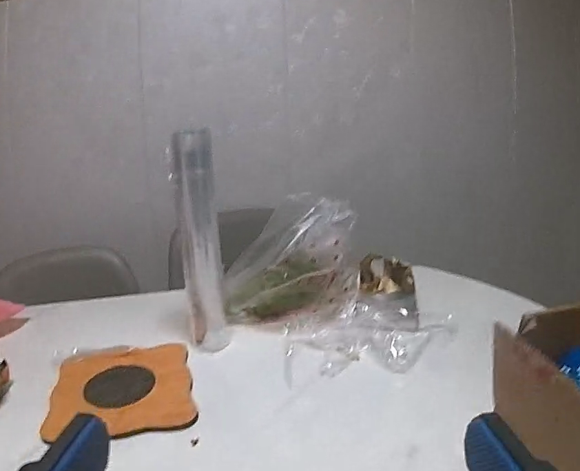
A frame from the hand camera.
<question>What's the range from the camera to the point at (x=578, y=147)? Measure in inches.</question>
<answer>54 inches</answer>
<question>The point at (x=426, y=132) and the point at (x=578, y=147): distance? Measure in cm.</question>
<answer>73 centimeters</answer>
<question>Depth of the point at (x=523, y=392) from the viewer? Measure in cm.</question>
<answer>20 centimeters</answer>
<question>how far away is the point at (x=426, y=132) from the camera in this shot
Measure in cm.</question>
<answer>124 centimeters</answer>
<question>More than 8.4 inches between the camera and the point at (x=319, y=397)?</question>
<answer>Yes</answer>
